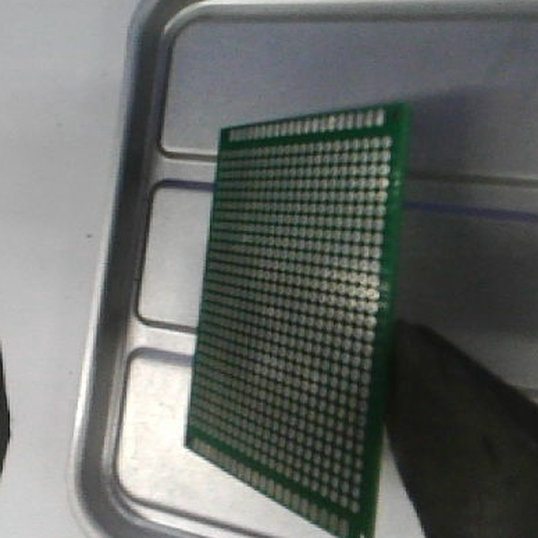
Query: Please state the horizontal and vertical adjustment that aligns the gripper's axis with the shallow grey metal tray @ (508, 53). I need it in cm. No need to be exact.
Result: right: 7 cm, then up: 5 cm
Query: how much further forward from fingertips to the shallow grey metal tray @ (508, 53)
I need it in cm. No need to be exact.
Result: around 6 cm
